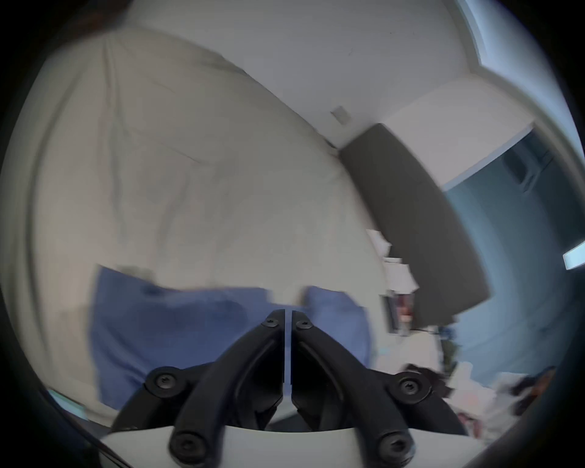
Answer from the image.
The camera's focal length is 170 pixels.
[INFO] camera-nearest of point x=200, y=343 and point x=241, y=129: Point x=200, y=343
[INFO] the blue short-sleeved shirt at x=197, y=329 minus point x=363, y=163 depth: -105.8 cm
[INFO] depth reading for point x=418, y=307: 69.7 cm
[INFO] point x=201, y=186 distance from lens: 24.7 cm
